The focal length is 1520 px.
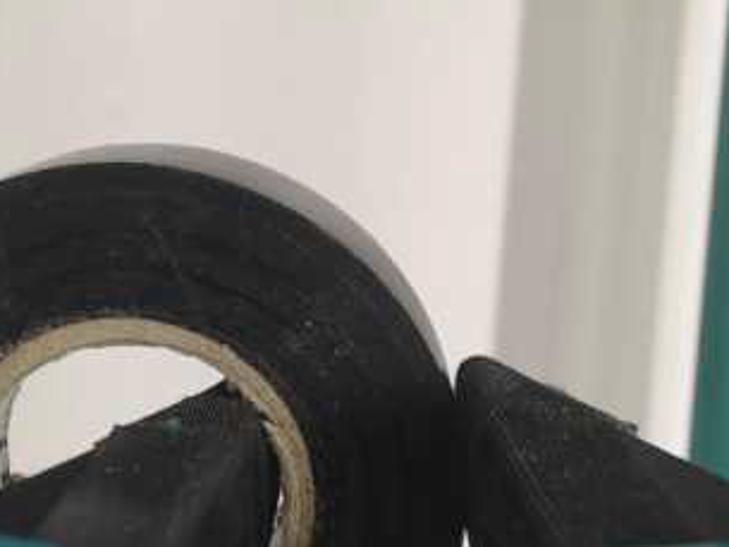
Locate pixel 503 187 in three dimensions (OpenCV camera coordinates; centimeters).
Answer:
(3.2, -2.0, 35.4)

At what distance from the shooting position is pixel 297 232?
0.14 meters

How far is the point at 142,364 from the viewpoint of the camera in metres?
0.35

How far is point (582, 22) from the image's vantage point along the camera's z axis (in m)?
0.35

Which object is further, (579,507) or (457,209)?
(457,209)

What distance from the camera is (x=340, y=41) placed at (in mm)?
357

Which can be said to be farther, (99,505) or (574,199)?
(574,199)

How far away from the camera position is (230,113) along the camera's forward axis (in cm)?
35.8

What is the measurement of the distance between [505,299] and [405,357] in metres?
0.21

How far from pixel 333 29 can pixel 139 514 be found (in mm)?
259

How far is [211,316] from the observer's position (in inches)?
5.66

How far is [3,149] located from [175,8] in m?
0.05

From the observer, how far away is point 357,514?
5.80 inches

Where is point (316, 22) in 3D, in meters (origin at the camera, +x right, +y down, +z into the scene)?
(-0.011, -0.058, 0.358)

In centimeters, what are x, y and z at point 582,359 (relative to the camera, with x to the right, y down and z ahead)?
(4.9, 1.9, 34.4)

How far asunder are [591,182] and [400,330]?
208 mm

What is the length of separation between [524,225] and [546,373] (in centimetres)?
3.5

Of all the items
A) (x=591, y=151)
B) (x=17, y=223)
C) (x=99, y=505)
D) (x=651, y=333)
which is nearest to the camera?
(x=99, y=505)

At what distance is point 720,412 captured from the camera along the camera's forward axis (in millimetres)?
350

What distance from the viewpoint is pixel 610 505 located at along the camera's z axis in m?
0.11

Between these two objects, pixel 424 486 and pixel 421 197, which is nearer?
pixel 424 486

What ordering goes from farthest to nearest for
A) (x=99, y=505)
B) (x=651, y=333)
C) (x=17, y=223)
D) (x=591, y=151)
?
1. (x=591, y=151)
2. (x=651, y=333)
3. (x=17, y=223)
4. (x=99, y=505)

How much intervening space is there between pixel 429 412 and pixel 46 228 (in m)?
0.04
